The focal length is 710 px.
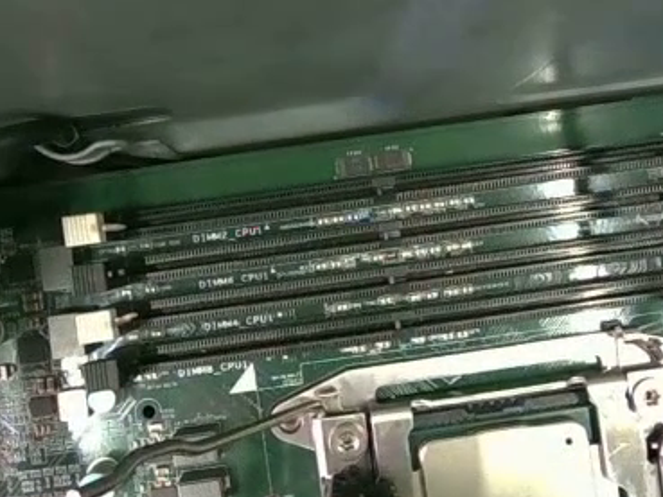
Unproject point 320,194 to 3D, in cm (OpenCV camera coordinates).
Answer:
(-0.3, -1.3, 16.4)

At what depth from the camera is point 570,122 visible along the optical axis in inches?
6.51

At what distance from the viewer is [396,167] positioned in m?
0.165

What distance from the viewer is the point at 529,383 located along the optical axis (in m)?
0.166

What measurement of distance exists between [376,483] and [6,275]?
0.097 meters

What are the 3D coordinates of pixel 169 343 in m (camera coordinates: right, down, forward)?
(-0.037, 0.022, 0.163)

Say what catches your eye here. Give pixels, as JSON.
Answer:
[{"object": "thin wire locking lever", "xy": [191, 447]}]

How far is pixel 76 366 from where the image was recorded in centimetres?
16.4

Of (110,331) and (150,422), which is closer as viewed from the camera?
(110,331)

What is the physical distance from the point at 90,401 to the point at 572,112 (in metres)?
0.127

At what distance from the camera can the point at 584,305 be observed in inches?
6.54

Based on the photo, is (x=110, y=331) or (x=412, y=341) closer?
(x=110, y=331)

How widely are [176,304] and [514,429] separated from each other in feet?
0.265

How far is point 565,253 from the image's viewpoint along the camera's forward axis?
165 millimetres

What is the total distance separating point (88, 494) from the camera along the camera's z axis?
16.2 centimetres

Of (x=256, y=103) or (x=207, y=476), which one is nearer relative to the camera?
(x=256, y=103)

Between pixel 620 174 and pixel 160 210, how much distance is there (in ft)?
0.349

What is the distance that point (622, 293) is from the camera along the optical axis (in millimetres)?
166
